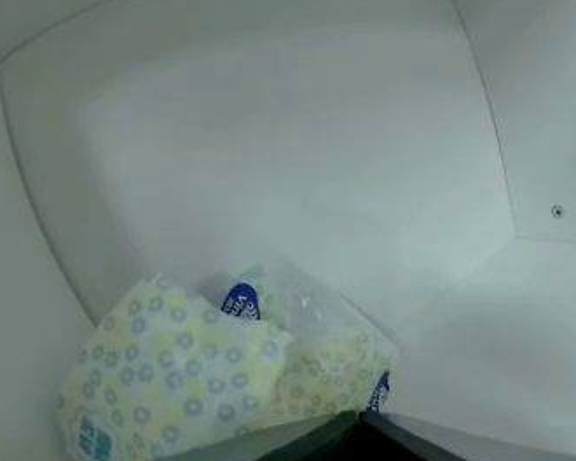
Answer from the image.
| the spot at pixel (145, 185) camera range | 0.140m |
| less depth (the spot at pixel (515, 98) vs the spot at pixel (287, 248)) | the spot at pixel (287, 248) |
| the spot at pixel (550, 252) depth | 0.181m |
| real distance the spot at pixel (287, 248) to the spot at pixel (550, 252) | 0.257m |
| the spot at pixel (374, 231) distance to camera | 0.176m |
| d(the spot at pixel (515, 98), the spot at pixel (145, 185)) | 0.315m |
